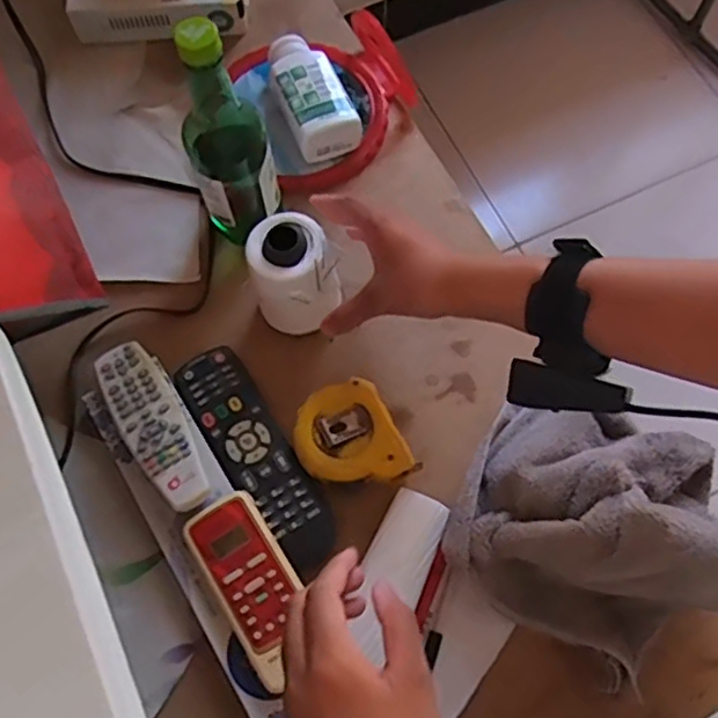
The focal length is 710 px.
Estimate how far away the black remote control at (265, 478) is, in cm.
54.4
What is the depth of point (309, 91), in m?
0.629
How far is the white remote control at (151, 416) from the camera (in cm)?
53.3
